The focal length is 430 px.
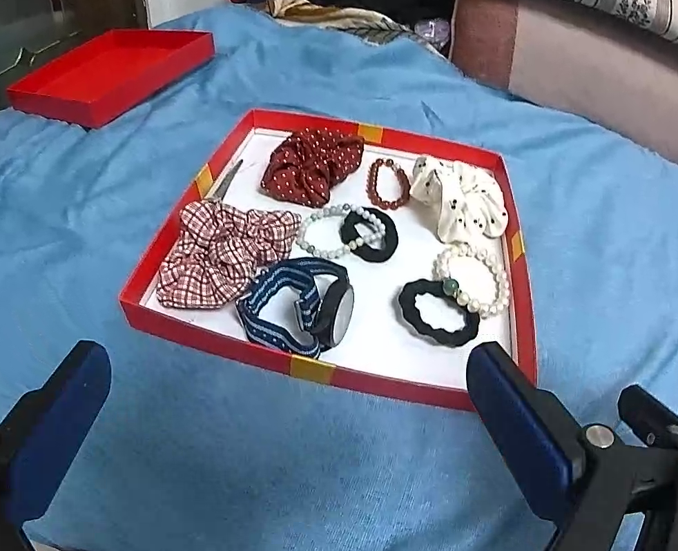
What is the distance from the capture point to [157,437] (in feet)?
0.709

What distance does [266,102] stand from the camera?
490 millimetres

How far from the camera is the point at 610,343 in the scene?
290 mm

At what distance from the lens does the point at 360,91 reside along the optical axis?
520mm

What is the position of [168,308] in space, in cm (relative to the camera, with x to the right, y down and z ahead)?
(-11.2, 2.4, 26.6)

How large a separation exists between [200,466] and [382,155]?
1.077 ft

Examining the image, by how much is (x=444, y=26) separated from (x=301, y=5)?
26.0 cm

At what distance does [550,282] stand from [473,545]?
0.722ft

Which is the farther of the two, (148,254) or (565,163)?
(565,163)

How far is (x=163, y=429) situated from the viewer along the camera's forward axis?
0.720ft

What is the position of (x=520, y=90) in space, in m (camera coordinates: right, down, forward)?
(0.306, -0.289, 0.601)

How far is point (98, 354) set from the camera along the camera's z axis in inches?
3.71

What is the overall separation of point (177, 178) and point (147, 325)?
0.170 m

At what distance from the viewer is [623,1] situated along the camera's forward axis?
0.427 metres

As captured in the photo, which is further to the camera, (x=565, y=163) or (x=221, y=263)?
(x=565, y=163)

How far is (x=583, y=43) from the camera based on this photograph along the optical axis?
523 mm

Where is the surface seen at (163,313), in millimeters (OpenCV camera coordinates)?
(-106, 25, 243)

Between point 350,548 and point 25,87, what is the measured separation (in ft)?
2.234

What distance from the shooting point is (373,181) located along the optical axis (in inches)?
14.77

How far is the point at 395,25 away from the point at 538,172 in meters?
0.368

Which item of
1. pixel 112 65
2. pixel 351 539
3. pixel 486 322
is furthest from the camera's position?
pixel 112 65

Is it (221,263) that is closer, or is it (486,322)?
(221,263)

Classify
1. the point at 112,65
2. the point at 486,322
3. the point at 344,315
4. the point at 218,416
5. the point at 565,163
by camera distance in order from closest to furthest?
the point at 218,416 < the point at 344,315 < the point at 486,322 < the point at 565,163 < the point at 112,65
